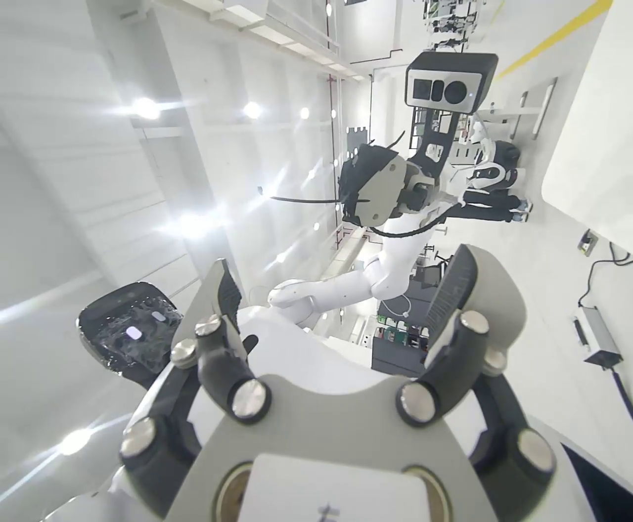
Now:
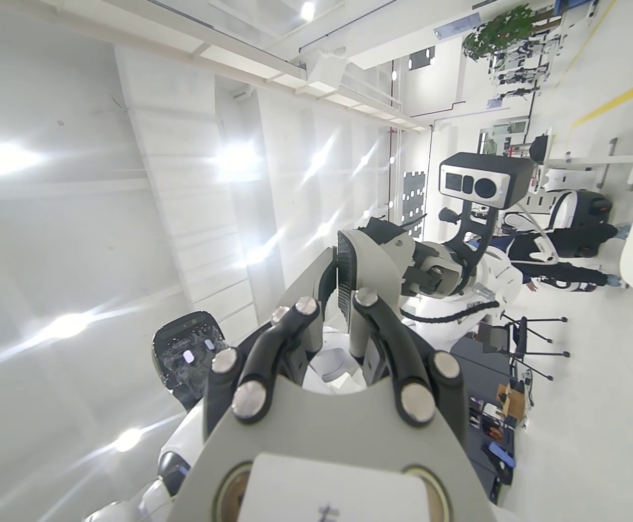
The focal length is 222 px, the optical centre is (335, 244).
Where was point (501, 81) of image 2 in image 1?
[435, 28]
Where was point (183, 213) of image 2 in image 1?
[79, 180]
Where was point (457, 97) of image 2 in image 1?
[394, 43]
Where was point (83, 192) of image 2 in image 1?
out of view
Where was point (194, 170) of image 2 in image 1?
[81, 121]
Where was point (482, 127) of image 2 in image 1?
hidden
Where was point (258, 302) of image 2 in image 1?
[204, 277]
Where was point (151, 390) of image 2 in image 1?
[90, 387]
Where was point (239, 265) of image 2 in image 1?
[173, 240]
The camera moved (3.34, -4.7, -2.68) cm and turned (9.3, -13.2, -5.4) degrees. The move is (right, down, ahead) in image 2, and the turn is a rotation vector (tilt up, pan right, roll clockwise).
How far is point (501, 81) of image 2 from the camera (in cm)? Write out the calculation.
Match in image 1: (435, 28)
Lens distortion: small
Without the rotation = (435, 28) rotated by (-9.3, 13.2, 5.4) degrees = (505, 77)
Parallax in x = 505 − 501 = 4 px, too small to triangulate
Depth by eye ≈ 515.2 cm
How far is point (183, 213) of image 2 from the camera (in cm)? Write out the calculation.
Match in image 1: (79, 180)
Lens distortion: small
Without the rotation = (79, 180) rotated by (-9.3, 13.2, 5.4) degrees = (184, 209)
Parallax in y = 209 − 213 = -4 px, too small to triangulate
Depth by eye ≈ 287.0 cm
